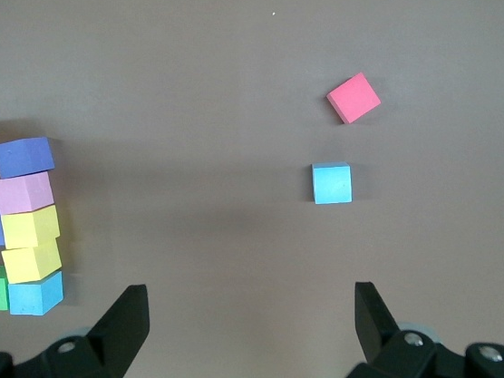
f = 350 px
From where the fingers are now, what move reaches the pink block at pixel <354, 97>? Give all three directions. 5.5 inches to the right, 4.5 inches up and 15.9 inches forward.
